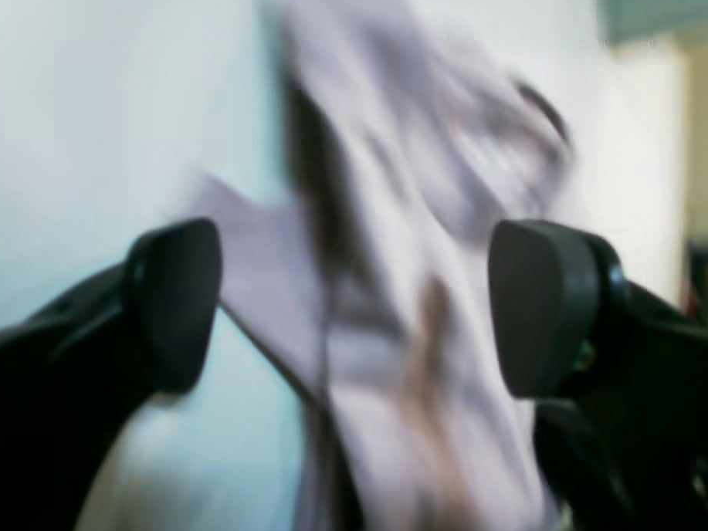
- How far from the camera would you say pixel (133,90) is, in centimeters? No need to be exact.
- Around 10 centimeters.
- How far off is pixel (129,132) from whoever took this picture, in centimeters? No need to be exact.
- 10 centimeters or so.
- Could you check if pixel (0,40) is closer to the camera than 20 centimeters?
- yep
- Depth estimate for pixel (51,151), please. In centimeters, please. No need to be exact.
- It's about 9 centimeters away.
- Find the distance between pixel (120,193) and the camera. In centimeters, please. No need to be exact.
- Pixel (120,193) sits about 10 centimeters away.
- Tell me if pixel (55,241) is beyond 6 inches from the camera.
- nope
